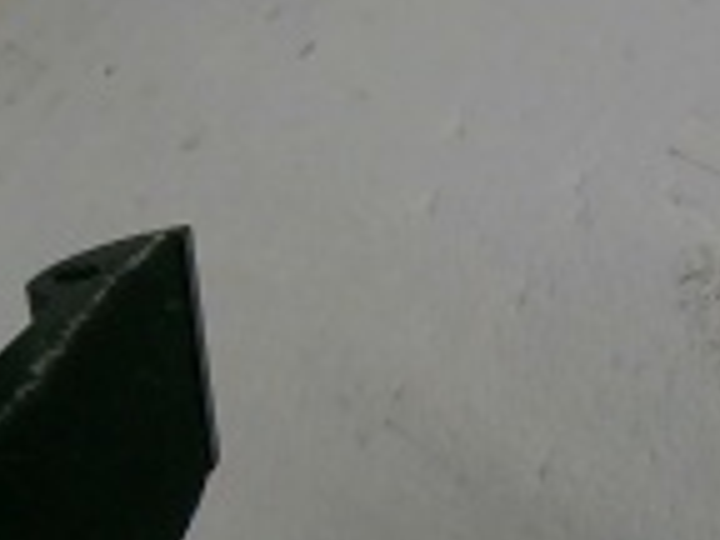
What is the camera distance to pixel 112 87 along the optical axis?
9.72 inches

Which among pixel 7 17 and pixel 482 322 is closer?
pixel 482 322

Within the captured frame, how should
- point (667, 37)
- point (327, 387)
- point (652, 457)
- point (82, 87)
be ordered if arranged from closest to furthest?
point (652, 457), point (327, 387), point (667, 37), point (82, 87)

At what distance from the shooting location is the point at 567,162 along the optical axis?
0.21 m

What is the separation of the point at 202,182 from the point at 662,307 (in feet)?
0.32

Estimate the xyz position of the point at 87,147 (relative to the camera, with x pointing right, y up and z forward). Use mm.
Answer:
(-56, 26, 239)

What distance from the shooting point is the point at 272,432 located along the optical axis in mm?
193

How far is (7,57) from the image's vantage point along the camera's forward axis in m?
0.26

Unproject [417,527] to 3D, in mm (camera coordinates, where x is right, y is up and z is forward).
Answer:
(10, -41, 178)

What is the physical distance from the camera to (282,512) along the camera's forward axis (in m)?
0.18

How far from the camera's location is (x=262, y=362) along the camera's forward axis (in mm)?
201

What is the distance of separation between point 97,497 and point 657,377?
0.396ft

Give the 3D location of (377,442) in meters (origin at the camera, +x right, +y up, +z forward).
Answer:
(0.004, -0.029, 0.187)

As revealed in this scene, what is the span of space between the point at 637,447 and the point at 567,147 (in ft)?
0.21

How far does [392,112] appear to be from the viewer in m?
0.23

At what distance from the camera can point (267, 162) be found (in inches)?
8.92

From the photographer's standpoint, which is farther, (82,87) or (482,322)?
(82,87)

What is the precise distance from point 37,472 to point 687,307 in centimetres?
13.7

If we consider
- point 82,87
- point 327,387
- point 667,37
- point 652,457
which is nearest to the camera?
point 652,457

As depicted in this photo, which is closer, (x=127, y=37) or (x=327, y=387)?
(x=327, y=387)

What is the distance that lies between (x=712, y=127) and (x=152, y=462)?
15.0cm

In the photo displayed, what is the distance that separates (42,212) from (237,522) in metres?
0.08

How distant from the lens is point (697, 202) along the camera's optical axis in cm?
19.9
